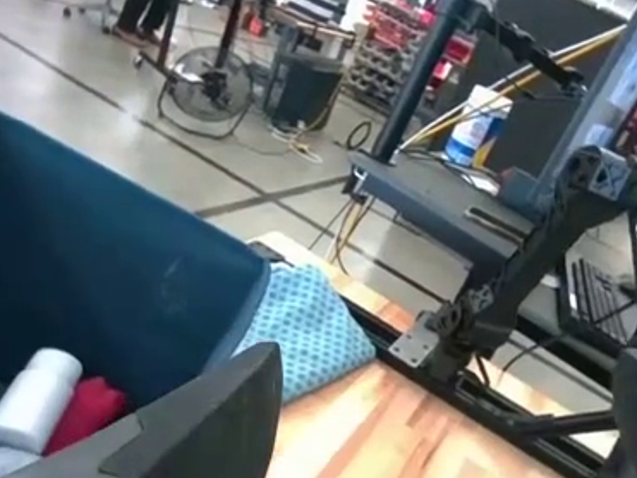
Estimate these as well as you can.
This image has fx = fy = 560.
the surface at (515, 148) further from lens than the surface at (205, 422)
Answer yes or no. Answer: Yes.
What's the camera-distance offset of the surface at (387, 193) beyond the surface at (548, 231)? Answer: The surface at (387, 193) sits 48.1 cm further back.
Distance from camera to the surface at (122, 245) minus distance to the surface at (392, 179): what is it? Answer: That's about -68.9 cm.
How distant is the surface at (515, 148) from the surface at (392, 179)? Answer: approx 64.3 cm
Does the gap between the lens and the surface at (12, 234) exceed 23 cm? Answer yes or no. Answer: Yes.
